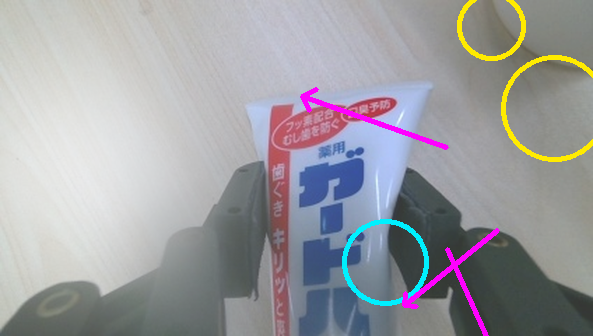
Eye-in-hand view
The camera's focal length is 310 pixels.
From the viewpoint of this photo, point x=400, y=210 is 7.9 cm away.
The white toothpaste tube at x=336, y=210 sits 7.3 cm from the camera.
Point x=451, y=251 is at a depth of 7.0 cm.
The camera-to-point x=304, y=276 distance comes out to 7.2 cm.
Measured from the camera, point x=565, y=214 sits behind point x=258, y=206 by 3.0 cm.
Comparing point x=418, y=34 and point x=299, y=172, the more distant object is point x=418, y=34.
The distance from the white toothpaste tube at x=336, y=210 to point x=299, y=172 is 1.4 cm.
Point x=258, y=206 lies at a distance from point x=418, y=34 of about 9.2 cm.
